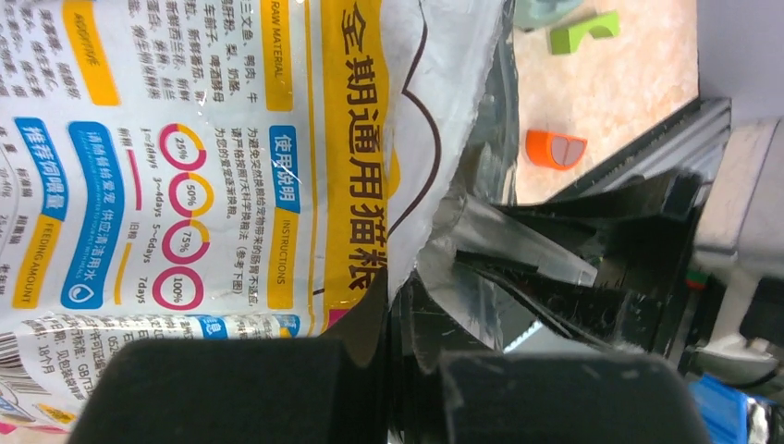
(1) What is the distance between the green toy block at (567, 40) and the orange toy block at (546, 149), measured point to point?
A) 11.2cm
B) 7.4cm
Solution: A) 11.2cm
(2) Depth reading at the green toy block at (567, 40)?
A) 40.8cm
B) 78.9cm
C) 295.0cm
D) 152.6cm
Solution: A) 40.8cm
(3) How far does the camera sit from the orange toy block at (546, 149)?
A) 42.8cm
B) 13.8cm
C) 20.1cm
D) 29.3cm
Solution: A) 42.8cm
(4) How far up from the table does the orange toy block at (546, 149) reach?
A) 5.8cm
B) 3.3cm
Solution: B) 3.3cm
